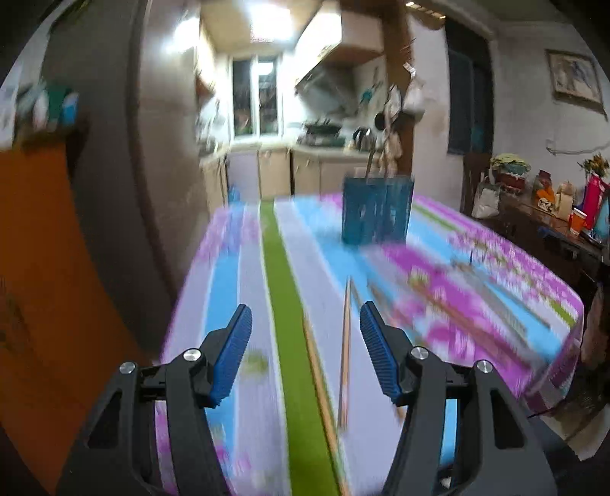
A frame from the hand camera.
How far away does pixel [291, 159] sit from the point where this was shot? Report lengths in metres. 2.577 metres
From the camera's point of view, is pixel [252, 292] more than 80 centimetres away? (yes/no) No
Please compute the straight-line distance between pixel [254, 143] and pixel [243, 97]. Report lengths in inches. 31.2 inches
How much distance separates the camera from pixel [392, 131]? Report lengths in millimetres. 1362 millimetres
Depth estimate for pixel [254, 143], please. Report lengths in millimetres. 2890 millimetres
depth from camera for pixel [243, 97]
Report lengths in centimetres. 274.3 centimetres
